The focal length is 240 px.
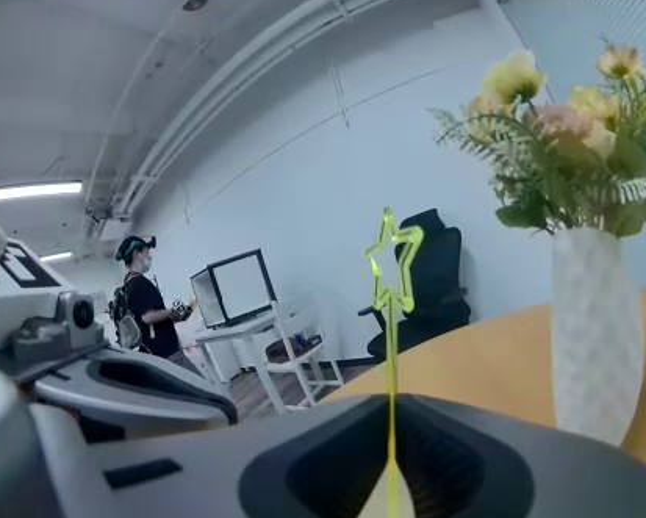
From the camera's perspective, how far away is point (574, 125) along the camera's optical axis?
0.08m

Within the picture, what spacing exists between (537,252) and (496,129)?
5.197ft

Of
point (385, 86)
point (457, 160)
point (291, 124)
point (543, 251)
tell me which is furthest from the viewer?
point (291, 124)

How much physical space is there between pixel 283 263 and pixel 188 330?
1.98m

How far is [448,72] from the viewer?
1354 millimetres

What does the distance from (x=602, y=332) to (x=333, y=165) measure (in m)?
2.04

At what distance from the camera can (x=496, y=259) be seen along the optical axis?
51.44 inches

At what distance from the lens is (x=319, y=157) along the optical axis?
6.573 ft

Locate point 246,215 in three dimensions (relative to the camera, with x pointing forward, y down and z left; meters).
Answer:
(2.540, -0.457, 0.811)

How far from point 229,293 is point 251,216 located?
0.98 metres

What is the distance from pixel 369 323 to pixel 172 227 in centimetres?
317.7

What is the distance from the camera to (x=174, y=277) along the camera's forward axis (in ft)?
11.73

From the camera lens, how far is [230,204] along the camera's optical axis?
265.3 centimetres

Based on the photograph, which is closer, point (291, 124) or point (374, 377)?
point (374, 377)

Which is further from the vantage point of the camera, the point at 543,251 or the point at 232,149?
the point at 232,149

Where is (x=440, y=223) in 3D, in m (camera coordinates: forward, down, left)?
(1.410, -0.249, -0.755)

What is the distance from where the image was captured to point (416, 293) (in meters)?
1.52

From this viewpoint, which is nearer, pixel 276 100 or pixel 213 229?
pixel 276 100

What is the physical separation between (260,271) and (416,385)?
1637mm

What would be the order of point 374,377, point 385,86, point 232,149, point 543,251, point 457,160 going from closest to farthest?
point 374,377 < point 543,251 < point 457,160 < point 385,86 < point 232,149

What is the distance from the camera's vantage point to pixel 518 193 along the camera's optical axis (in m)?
0.12

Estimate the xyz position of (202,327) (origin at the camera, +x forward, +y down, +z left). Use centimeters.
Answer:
(290.1, 82.5, 153.6)

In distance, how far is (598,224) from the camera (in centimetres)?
7.7
